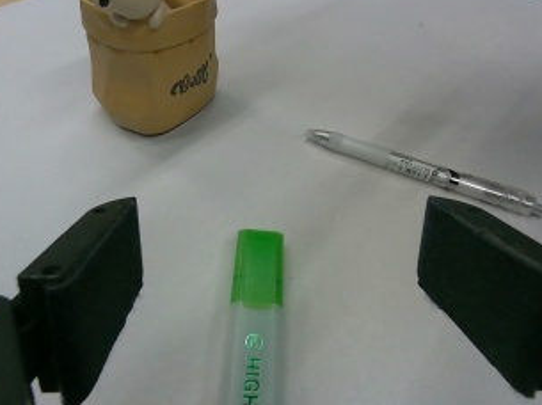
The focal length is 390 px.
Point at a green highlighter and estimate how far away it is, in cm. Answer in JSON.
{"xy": [256, 317], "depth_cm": 16.9}
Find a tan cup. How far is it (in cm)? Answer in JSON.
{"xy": [151, 59], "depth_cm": 21.2}
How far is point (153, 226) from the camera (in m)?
0.211
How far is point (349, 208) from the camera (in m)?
0.225
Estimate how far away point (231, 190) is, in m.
0.229
